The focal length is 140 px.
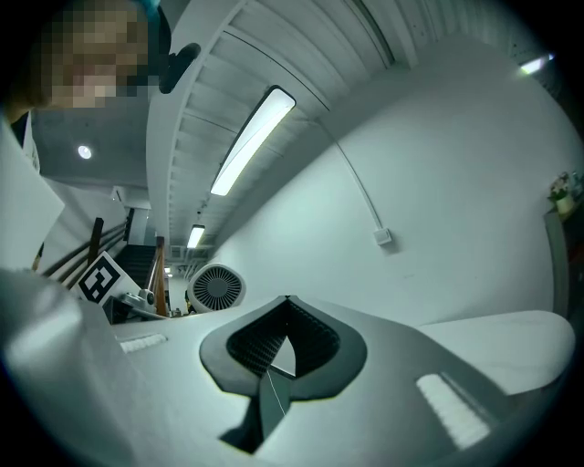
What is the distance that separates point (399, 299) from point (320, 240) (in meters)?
0.67

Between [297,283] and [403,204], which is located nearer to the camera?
[403,204]

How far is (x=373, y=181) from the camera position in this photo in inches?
30.69

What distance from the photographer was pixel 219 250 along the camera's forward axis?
3187 millimetres

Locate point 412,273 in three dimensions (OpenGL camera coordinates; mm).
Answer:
(657, -222, -592)

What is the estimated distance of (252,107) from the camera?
0.94 meters

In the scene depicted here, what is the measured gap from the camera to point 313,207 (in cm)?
114.1

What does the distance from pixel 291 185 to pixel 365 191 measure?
0.76 meters

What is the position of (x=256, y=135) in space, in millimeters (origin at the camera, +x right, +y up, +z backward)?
(-253, 700, -860)

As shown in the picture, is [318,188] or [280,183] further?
[280,183]

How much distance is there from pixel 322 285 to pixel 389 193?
0.79 metres

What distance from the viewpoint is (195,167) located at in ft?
4.58

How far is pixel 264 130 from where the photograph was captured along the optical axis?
838mm

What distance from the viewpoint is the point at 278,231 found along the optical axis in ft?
4.84

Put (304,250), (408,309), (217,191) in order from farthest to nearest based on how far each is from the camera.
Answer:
(217,191) > (304,250) > (408,309)

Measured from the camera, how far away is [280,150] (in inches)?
57.63

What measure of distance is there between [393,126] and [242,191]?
6.714ft

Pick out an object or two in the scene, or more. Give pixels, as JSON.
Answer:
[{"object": "bench", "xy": [511, 333]}]
